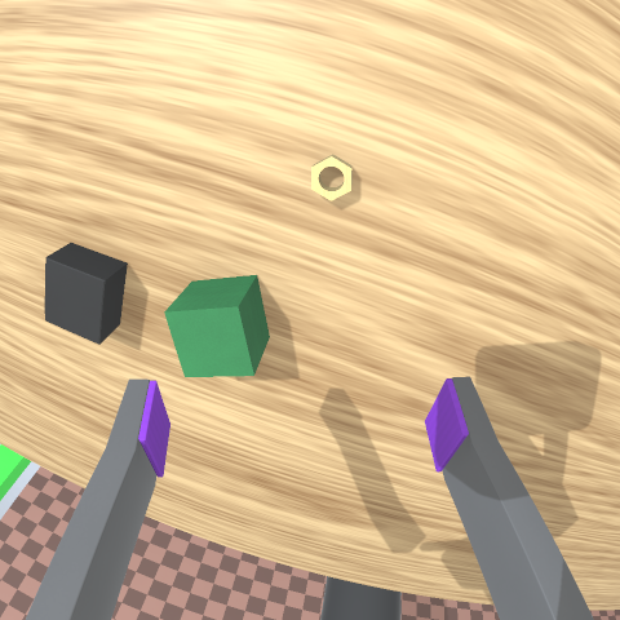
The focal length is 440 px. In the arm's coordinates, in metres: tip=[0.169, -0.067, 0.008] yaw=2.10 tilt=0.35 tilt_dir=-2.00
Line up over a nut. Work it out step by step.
Nut: pixel (326, 189)
Spot straight below the gripper: (329, 279)
Gap right in the picture: about -0.003 m
Gap up in the picture: about 0.043 m
Picture right, in the arm's axes = (cos(yaw), sin(yaw)) = (cos(2.10), sin(2.10)) = (-0.505, 0.863)
Picture up, in the arm's axes = (-sin(yaw), cos(yaw)) = (-0.863, -0.505)
Move = gap right * picture right + gap up * picture up = -0.003 * (-0.505, 0.863) + 0.043 * (-0.863, -0.505) = (-0.036, -0.024) m
Target = tip + move = (0.169, -0.067) + (-0.036, -0.024) = (0.133, -0.091) m
Distance to move = sqrt((-0.036)^2 + (-0.024)^2) = 0.043 m
Lined up to begin with (within 0.02 m)? 0.043 >= 0.02, so no
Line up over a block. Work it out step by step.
Block: pixel (84, 292)
Spot straight below the gripper: (329, 279)
Gap right in the picture: about -0.114 m
Gap up in the picture: about -0.007 m
Picture right, in the arm's axes = (cos(yaw), sin(yaw)) = (cos(2.10), sin(2.10)) = (-0.505, 0.863)
Picture up, in the arm's axes = (-sin(yaw), cos(yaw)) = (-0.863, -0.505)
Move = gap right * picture right + gap up * picture up = -0.114 * (-0.505, 0.863) + (-0.007) * (-0.863, -0.505) = (0.064, -0.095) m
Target = tip + move = (0.169, -0.067) + (0.064, -0.095) = (0.233, -0.162) m
Distance to move = sqrt(0.064^2 + (-0.095)^2) = 0.115 m
Lined up to begin with (within 0.02 m)? 0.115 >= 0.02, so no
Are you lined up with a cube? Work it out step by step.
Cube: pixel (218, 327)
Spot straight below the gripper: (329, 279)
Gap right in the picture: about -0.042 m
Gap up in the picture: about -0.012 m
Picture right, in the arm's axes = (cos(yaw), sin(yaw)) = (cos(2.10), sin(2.10)) = (-0.505, 0.863)
Picture up, in the arm's axes = (-sin(yaw), cos(yaw)) = (-0.863, -0.505)
Move = gap right * picture right + gap up * picture up = -0.042 * (-0.505, 0.863) + (-0.012) * (-0.863, -0.505) = (0.032, -0.030) m
Target = tip + move = (0.169, -0.067) + (0.032, -0.030) = (0.201, -0.097) m
Distance to move = sqrt(0.032^2 + (-0.030)^2) = 0.044 m
Lined up (within 0.02 m)? 0.044 >= 0.02, so no
